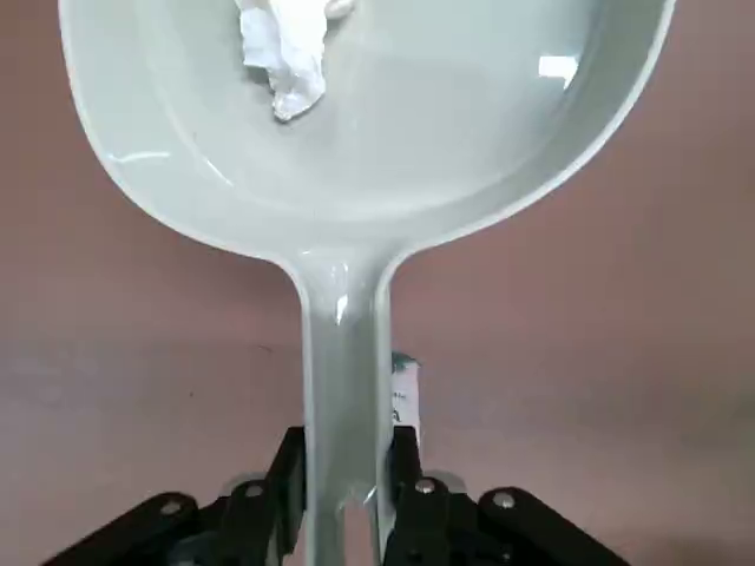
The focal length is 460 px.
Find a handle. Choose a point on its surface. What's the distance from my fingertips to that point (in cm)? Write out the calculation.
Where the fingertips would meet: at (354, 445), depth ≈ 15.6 cm
Handle: at (345, 288), depth ≈ 15.3 cm
Forward = object depth − fingertip depth = 15.3 − 15.6 = -0.3 cm
Right of the fingertips ≈ -0.3 cm
Down from the fingertips ≈ -5.4 cm
Total distance = √(forward² + right² + down²) = √((-0.3)² + (-0.3)² + (-5.4)²) = 5.4 cm
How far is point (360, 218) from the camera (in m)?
0.20
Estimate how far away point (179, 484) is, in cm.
54.6
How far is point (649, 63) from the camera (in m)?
0.14
